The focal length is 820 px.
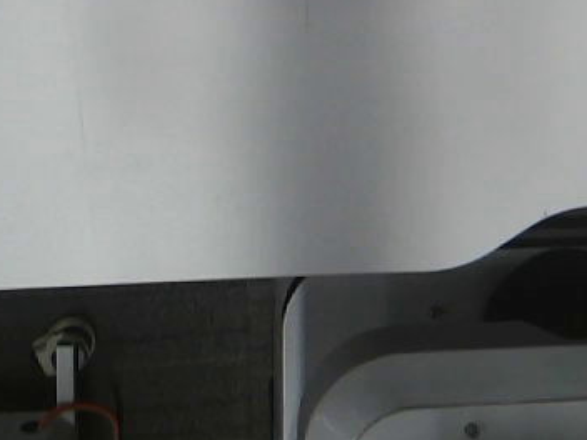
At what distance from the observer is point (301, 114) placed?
29.8cm

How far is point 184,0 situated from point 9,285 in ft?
0.40

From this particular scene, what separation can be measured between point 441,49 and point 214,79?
83 mm

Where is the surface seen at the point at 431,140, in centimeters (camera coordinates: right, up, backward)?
(5.1, 2.9, -30.5)

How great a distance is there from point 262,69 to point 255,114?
0.02m

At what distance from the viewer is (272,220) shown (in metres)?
0.31

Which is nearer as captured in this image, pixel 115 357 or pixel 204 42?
pixel 204 42

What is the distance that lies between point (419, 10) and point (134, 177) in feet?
0.39

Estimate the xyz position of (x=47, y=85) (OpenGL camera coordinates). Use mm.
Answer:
(-86, 47, -287)

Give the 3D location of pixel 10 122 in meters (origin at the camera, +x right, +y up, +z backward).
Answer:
(-0.099, 0.034, -0.290)

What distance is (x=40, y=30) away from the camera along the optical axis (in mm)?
281

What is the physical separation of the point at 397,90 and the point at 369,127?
0.056ft

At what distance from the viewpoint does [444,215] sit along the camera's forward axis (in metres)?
0.32

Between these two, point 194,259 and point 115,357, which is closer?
point 194,259

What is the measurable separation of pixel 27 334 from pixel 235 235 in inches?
39.82

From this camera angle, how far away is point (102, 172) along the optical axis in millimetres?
298

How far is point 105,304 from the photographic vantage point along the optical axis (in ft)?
4.04

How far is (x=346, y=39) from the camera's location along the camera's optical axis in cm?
29.0

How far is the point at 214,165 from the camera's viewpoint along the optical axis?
30.1 centimetres

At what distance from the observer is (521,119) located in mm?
305

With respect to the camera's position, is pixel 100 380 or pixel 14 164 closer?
pixel 14 164
